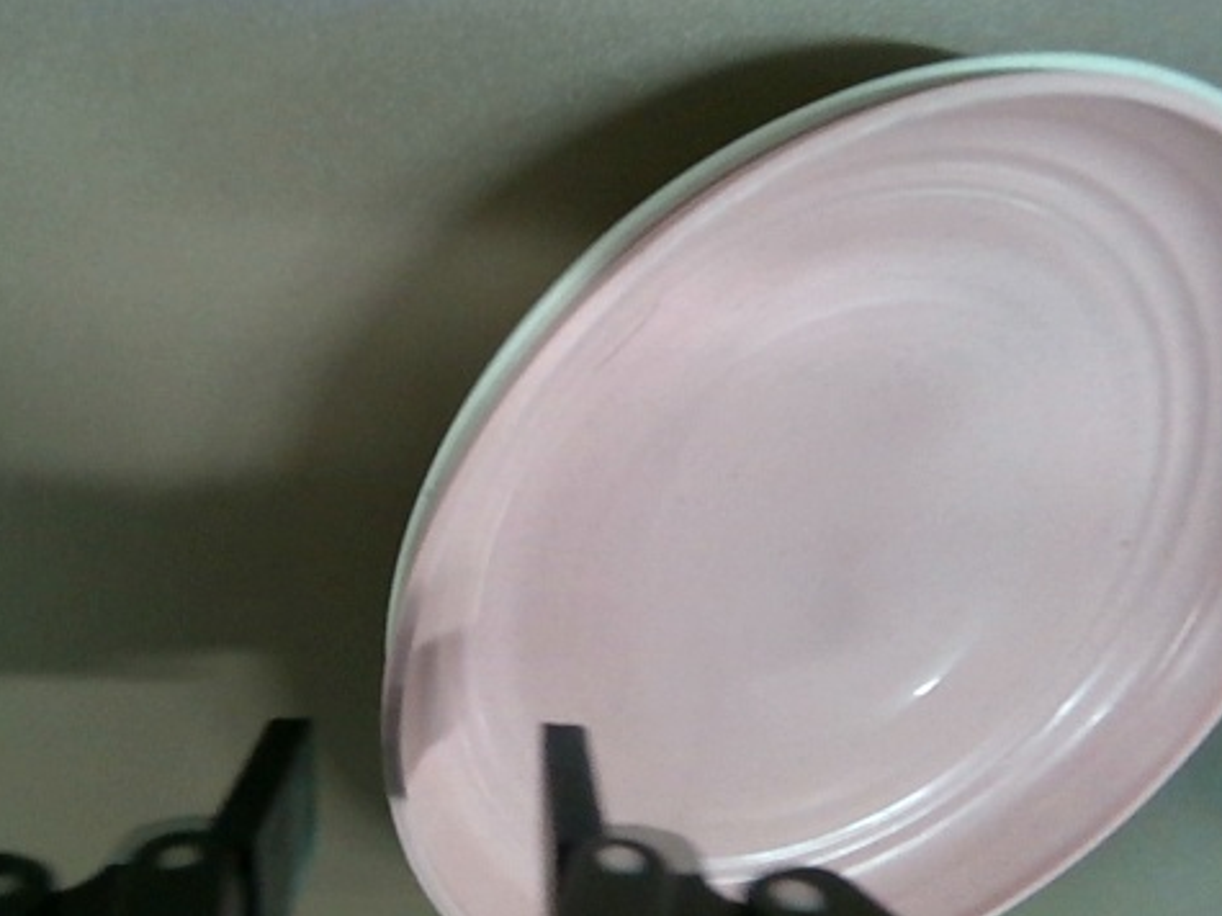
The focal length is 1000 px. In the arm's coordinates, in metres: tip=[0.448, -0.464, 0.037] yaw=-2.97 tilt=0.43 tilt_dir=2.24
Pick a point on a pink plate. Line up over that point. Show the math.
Pink plate: at (870, 492)
Spot straight below the gripper: (416, 779)
Offset right in the picture ≈ 0.091 m
Offset up in the picture ≈ 0.036 m
Picture right, in the arm's axes = (cos(yaw), sin(yaw)) = (cos(-2.97), sin(-2.97)) = (-0.985, -0.171)
Picture up, in the arm's axes = (-sin(yaw), cos(yaw)) = (0.171, -0.985)
Move = offset right × picture right + offset up × picture up = 0.091 × (-0.985, -0.171) + 0.036 × (0.171, -0.985) = (-0.083, -0.051) m
New position = tip + move = (0.448, -0.464) + (-0.083, -0.051) = (0.365, -0.515) m
Length of the move = √((-0.083)² + (-0.051)²) = 0.097 m
Lined up before moving (within 0.02 m)? 0.097 ≥ 0.02, so no
